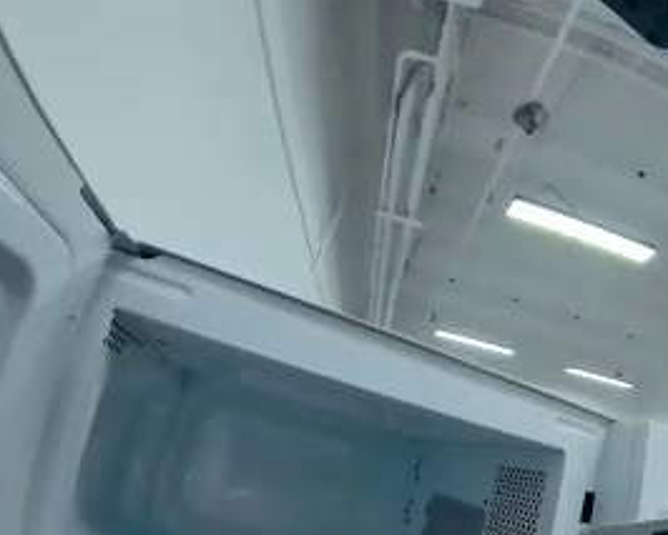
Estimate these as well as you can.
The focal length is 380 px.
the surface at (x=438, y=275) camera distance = 16.4ft
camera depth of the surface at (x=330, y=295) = 11.3ft
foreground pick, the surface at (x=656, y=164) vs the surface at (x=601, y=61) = The surface at (x=601, y=61)
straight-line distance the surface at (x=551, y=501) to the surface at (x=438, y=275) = 16.3ft
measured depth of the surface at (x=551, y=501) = 0.6ft
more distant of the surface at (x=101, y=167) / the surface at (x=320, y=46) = The surface at (x=320, y=46)
